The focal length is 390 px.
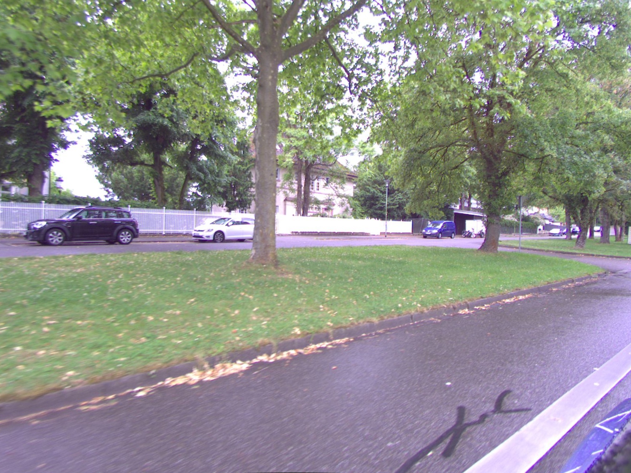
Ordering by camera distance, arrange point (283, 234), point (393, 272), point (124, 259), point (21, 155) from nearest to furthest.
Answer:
point (124, 259), point (393, 272), point (21, 155), point (283, 234)

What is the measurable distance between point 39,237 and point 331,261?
11304mm

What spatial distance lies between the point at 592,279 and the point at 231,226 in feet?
51.4

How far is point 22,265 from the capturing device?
810 cm

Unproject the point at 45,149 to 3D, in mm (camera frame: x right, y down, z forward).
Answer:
(-14407, -4464, 20032)

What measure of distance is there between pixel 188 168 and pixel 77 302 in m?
20.0

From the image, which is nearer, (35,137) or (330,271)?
(330,271)

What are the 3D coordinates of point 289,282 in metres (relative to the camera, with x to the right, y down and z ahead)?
(-0.56, 0.94, 8.19)

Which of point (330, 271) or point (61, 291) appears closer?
point (61, 291)

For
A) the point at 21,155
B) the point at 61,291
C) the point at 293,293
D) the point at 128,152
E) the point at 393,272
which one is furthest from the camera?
the point at 128,152

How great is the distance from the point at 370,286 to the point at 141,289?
4.59 metres

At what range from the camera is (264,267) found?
29.9 ft

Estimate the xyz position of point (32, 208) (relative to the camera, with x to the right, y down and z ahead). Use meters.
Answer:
(-13.94, -1.31, 18.50)

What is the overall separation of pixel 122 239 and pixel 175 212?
7633 mm

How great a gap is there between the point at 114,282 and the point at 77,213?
10202 millimetres

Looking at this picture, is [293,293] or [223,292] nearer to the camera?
[223,292]

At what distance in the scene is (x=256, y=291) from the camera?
24.2ft

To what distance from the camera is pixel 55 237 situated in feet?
47.9

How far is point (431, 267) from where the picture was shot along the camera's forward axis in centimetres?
1234

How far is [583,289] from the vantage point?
1148cm

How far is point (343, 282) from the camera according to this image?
8.66 m

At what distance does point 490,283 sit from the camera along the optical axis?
33.3 feet

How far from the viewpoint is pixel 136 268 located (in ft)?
27.8
